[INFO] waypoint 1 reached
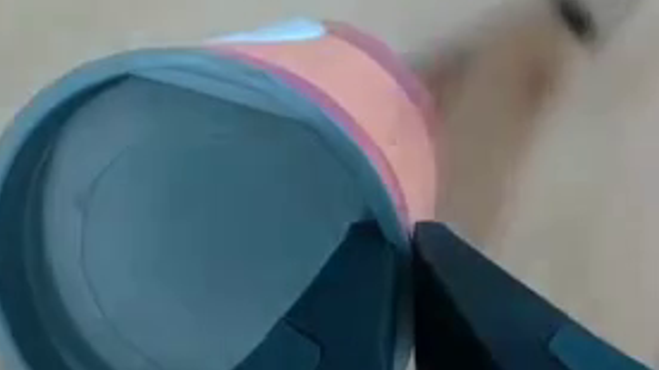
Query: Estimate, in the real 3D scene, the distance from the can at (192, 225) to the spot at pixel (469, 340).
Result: 52 mm
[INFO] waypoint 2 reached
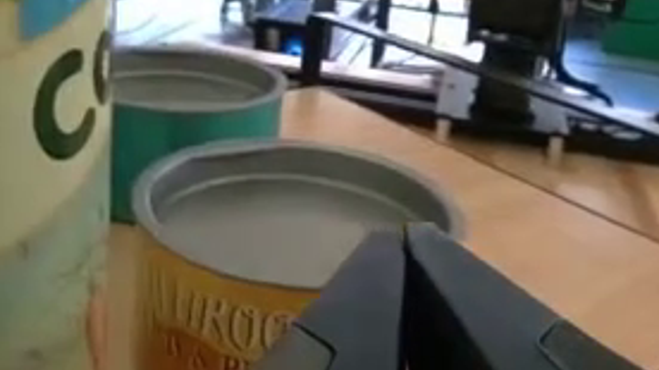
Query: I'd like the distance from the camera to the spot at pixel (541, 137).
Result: 729 mm
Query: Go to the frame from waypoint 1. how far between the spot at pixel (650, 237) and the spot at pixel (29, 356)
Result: 329 mm
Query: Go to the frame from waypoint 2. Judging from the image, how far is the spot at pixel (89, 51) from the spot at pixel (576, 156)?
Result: 691 mm
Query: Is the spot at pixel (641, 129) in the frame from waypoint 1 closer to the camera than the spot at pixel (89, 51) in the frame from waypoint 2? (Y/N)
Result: N
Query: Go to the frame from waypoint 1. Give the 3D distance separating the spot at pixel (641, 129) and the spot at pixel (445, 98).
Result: 97 mm
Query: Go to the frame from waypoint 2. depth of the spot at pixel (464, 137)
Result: 733 mm
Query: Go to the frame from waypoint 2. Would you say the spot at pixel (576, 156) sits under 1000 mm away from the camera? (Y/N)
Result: Y
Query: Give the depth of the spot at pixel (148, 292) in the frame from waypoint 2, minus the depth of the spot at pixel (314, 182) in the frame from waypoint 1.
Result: 30 mm
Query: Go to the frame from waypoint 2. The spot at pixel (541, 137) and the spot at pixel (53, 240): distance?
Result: 688 mm
